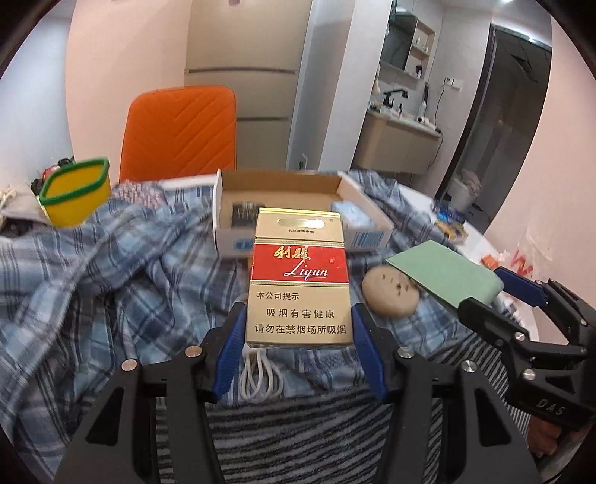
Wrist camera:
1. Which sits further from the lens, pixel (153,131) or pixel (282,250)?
pixel (153,131)
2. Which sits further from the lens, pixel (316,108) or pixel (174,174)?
pixel (316,108)
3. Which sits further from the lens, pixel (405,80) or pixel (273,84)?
pixel (405,80)
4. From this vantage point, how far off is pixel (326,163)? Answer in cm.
134.5
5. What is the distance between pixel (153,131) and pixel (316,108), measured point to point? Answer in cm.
105.1
